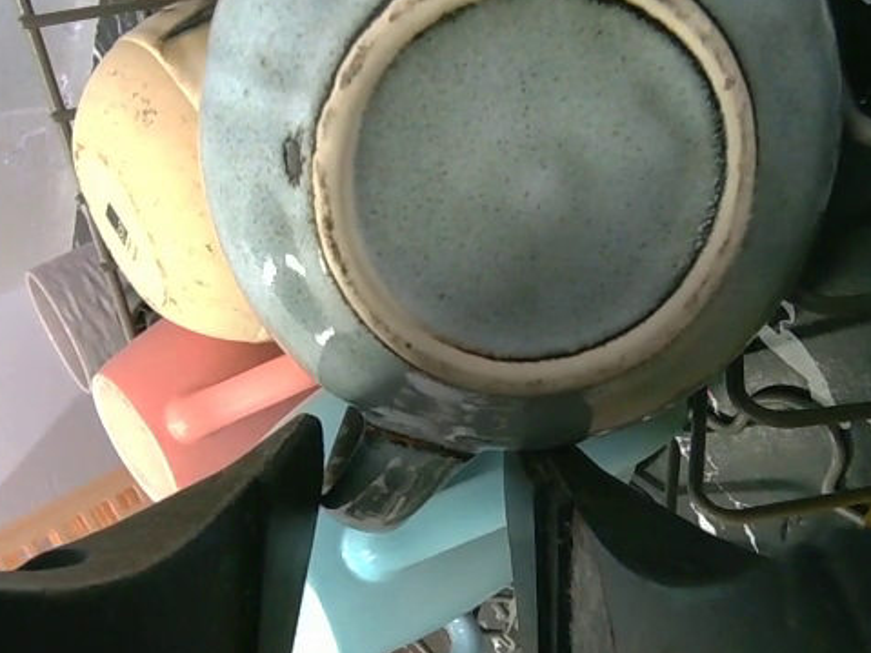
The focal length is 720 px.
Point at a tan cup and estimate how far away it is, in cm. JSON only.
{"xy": [135, 130], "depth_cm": 17.4}
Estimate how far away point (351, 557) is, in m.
0.16
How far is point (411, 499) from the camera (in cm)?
14.2
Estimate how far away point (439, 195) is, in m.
0.09
